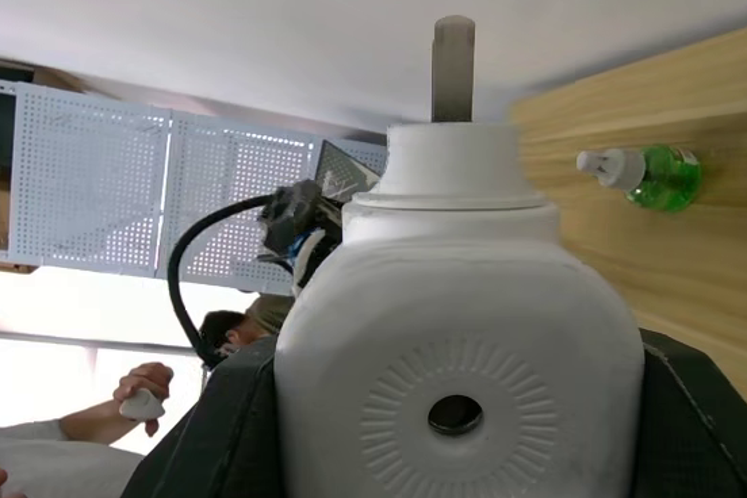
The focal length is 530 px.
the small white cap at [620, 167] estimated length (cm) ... 4.2
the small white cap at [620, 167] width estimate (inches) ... 1.0
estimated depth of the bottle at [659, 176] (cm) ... 35.4
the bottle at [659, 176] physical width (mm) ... 39
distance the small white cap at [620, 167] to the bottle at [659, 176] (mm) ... 28
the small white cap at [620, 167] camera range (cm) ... 35.3
